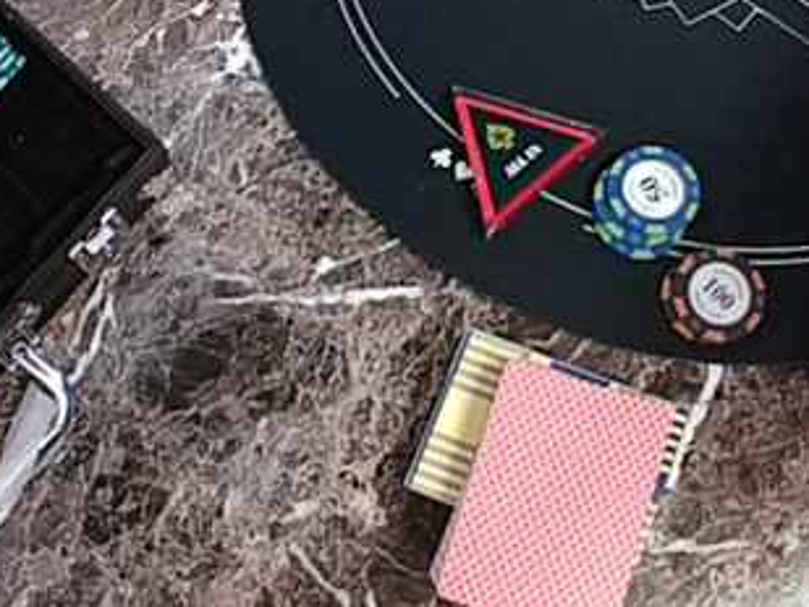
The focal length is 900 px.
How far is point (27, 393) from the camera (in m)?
0.319
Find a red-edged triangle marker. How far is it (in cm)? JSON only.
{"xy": [524, 147], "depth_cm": 38.2}
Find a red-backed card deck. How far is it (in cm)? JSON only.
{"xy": [540, 550], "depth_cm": 29.4}
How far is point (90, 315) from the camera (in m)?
0.345
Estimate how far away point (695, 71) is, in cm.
40.9
